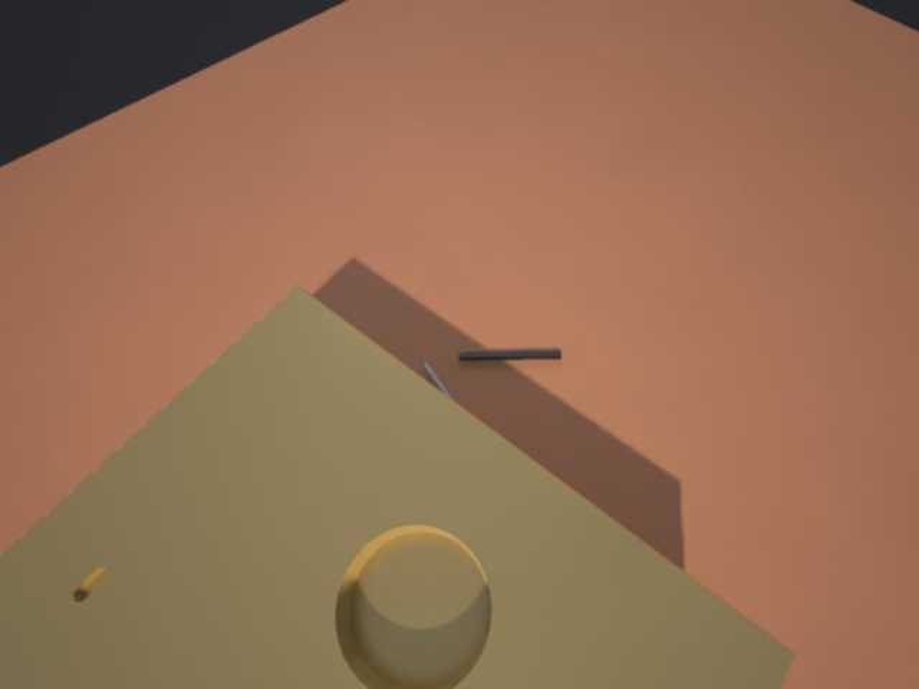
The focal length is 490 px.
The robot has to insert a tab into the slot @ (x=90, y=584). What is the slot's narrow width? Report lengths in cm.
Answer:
0.5
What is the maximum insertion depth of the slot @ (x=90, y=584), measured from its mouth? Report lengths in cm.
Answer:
0.3
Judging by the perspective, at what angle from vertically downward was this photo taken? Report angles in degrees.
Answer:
27
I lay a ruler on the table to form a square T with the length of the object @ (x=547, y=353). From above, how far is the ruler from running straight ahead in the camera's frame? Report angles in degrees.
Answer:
1
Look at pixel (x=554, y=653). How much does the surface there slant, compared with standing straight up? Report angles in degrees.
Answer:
90
